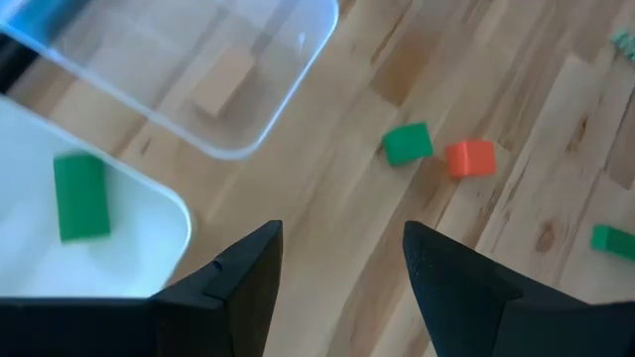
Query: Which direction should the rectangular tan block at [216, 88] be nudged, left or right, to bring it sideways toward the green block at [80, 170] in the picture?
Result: Left
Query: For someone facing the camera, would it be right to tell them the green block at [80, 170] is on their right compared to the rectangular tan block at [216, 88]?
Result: Yes
